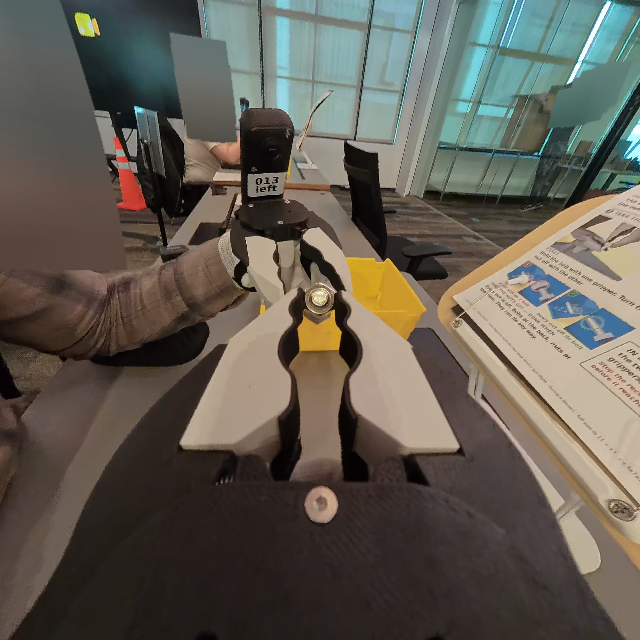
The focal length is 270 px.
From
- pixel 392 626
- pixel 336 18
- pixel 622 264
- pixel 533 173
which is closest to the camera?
pixel 392 626

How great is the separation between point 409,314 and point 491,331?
176 mm

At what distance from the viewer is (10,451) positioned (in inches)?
11.57

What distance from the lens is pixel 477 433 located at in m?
0.07

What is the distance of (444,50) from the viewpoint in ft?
12.52

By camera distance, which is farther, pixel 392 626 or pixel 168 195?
pixel 168 195

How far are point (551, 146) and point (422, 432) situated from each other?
6.78 m

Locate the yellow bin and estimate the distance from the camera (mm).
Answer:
(388, 301), 614 mm

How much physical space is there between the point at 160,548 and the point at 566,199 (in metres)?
6.93

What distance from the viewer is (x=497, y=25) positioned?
12.815ft

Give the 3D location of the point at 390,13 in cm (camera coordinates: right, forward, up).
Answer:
(100.8, 382.0, 435.6)

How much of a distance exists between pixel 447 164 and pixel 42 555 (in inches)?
234.71

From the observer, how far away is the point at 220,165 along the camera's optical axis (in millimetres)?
2030

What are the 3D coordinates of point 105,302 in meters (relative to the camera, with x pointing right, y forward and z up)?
(-0.295, 0.370, 0.024)

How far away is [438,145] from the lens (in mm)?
4591

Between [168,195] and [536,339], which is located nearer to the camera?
[536,339]

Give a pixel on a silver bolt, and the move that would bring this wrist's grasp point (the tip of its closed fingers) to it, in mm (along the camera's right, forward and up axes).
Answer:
[318, 298], offset (-1, -13, -3)

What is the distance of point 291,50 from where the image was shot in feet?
12.77

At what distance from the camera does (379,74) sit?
4.20 meters
